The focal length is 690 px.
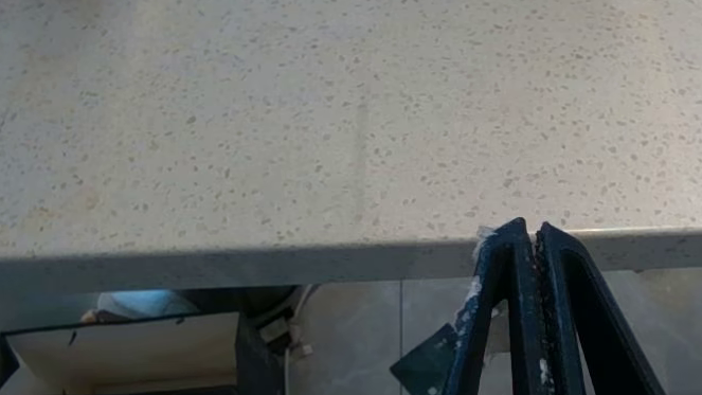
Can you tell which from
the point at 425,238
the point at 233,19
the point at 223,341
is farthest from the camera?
the point at 223,341

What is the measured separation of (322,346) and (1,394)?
490 mm

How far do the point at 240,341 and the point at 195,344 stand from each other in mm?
64

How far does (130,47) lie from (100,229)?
0.11m

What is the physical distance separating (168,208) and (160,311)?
2.610ft

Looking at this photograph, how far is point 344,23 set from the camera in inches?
15.32

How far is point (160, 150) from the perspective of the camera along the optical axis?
35.9cm

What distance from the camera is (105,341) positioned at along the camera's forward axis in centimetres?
105.1

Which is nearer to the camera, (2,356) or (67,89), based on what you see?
(67,89)

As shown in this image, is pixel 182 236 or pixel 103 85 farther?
pixel 103 85

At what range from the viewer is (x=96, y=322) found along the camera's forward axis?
1071 millimetres

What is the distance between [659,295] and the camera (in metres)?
1.17

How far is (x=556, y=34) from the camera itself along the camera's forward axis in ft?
1.21

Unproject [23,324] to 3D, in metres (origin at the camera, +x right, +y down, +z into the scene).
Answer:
(-0.500, 0.203, 1.141)

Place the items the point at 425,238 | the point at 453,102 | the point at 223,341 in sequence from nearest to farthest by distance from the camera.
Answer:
the point at 425,238 < the point at 453,102 < the point at 223,341

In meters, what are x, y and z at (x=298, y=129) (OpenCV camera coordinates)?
(-0.024, -0.032, 0.353)

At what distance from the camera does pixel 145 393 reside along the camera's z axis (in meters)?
1.01

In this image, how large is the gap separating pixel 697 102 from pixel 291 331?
102.1 cm

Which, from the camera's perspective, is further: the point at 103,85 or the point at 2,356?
the point at 2,356

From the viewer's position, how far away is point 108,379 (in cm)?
107.6

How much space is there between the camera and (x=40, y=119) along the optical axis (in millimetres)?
383

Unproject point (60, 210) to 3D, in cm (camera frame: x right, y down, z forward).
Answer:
(-13.4, 0.8, 35.0)

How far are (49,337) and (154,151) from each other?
808 mm
